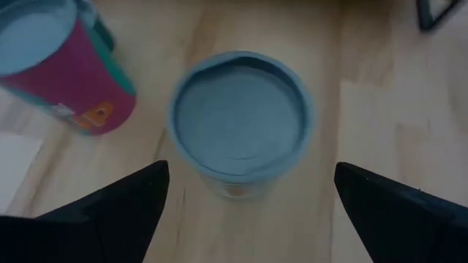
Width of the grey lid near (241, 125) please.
2.4 in
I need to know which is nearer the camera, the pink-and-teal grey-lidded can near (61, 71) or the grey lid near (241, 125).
the grey lid
